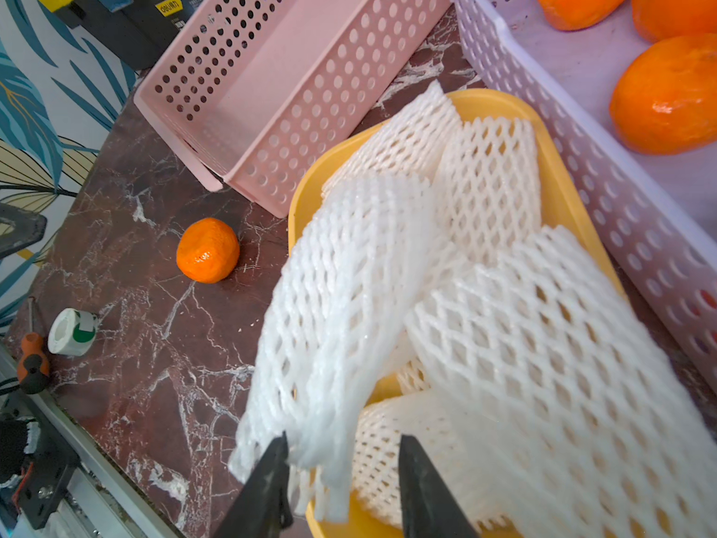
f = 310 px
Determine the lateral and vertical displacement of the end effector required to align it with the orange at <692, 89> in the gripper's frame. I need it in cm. Getting the TCP in line with the orange at <692, 89> takes 18 cm right and 10 cm up.
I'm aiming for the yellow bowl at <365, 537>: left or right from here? With respect to the fingers, the yellow bowl at <365, 537> is located on the right.
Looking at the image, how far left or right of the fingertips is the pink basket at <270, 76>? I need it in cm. Taken left-right from the claw, the pink basket at <270, 76> is located 10 cm left.
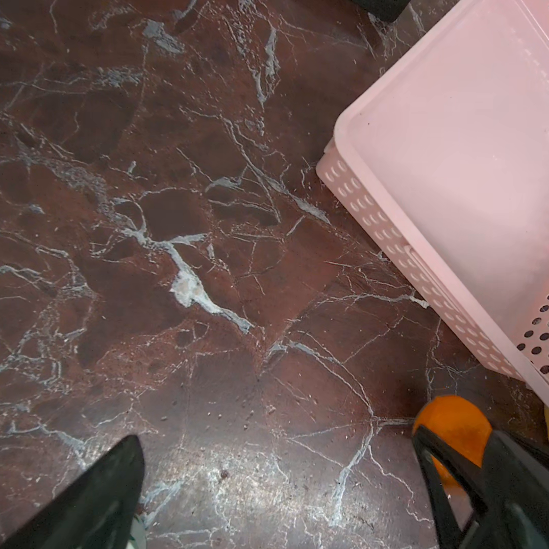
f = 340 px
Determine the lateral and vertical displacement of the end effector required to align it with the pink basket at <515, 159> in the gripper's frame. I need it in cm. Getting the TCP in line with the pink basket at <515, 159> takes 21 cm right and 1 cm up.
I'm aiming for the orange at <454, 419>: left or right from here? With respect to the fingers, the orange at <454, 419> is located on the right.
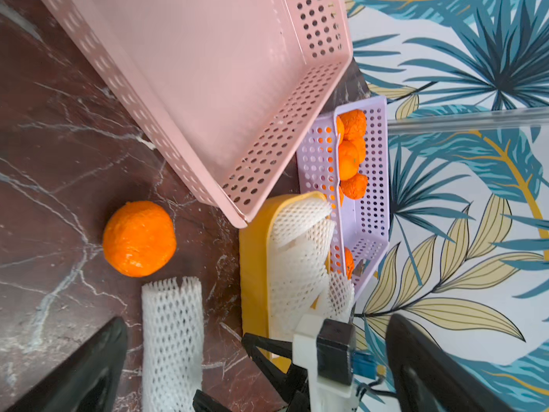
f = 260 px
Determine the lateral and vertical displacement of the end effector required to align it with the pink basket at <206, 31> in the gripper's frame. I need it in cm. Getting the TCP in line with the pink basket at <206, 31> takes 6 cm left and 9 cm up.
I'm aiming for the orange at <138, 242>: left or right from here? With respect to the fingers, the orange at <138, 242> is located on the left.
